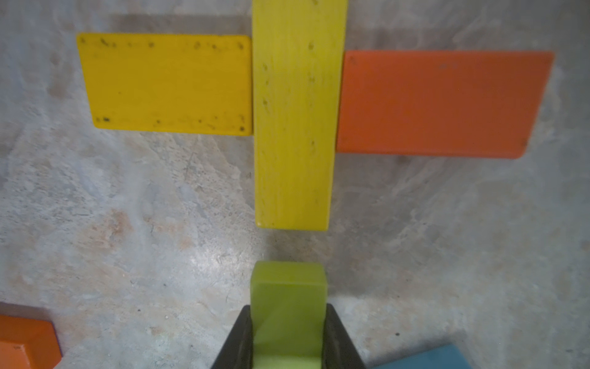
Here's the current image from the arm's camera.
Distance of the spot at pixel <502, 140> from the lens, in centimetres? Round it.

7 cm

From this vantage point, how far off is the yellow block @ <165, 85>, in centimetres? Round it.

7 cm

Which is farther from the spot the photo was taken from, the orange block @ <438, 103> or the spot at pixel <367, 298>?

The spot at pixel <367, 298>

What's the range from the camera to the spot at pixel <207, 223>, in centimetres? Round it.

10 cm

Say the depth of the lime block @ <288, 296>. In centimetres, please. Round it.

8 cm

From the camera, how far is the spot at pixel <141, 97>, in centimetres? Round it.

7 cm

If you measured straight from the orange block @ <438, 103> to the lime block @ <288, 296> with a ruler, what would you get, in centimetres? Round it.

8 cm

Please verify whether the lens is less than 14 cm from the spot at pixel <398, 178>.

Yes

